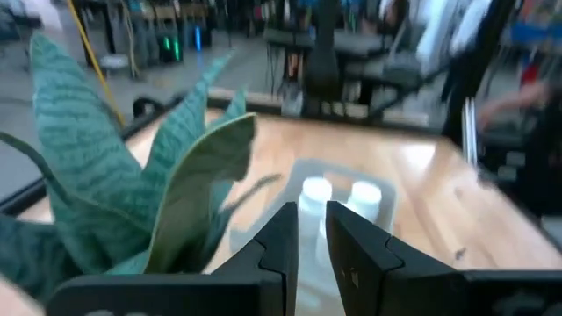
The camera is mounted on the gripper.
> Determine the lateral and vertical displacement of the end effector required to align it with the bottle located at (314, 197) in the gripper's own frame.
2 centimeters right, then 9 centimeters down
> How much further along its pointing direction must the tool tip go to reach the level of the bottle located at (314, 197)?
about 18 centimeters
